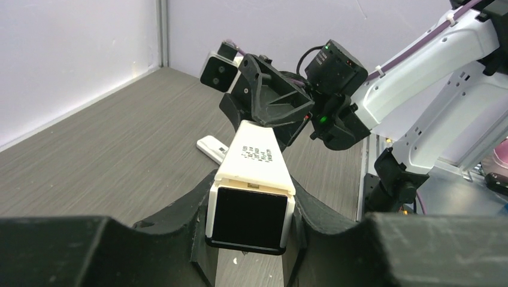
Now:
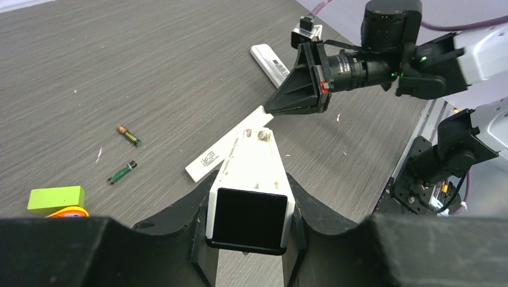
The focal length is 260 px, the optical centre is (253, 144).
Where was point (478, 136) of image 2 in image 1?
[407, 170]
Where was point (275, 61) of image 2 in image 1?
[221, 148]
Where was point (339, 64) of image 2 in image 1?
hidden
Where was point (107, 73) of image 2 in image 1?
[60, 212]
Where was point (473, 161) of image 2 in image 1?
[415, 188]
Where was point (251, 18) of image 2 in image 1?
[191, 115]
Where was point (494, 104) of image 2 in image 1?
[403, 140]
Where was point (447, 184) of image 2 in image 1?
[405, 209]
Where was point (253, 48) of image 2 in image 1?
[199, 142]
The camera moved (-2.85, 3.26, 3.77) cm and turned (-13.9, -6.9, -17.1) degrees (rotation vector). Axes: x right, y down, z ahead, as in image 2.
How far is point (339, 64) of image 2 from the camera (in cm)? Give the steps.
Match in image 1: hidden, so can't triangulate
Depth ≈ 37.8 cm
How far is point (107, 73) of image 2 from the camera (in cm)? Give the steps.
Match in image 1: (60, 212)
Lens distortion: small
Without the rotation = (60, 212) rotated by (13.9, 6.9, 17.1) degrees = (104, 96)
Shift in y = 96 - 73 = 23 px
Pixels from centre = 96 - 144 = -48 px
Depth = (focal length * move down - pixels from centre * move ahead) / shift = (260 * 3.26 - (-48) * 3.77) / 23 = (847.6 - (-180.96)) / 23 = 1028.56 / 23 = 44.7 cm
